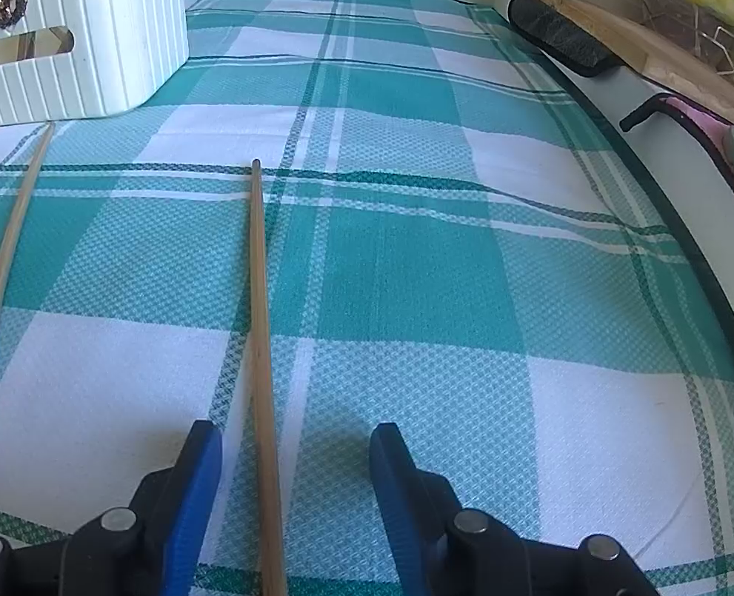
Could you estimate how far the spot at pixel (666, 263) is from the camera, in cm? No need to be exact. 20 cm.
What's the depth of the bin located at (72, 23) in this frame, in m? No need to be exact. 0.18 m.
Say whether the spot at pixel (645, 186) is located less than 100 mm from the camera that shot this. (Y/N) N.
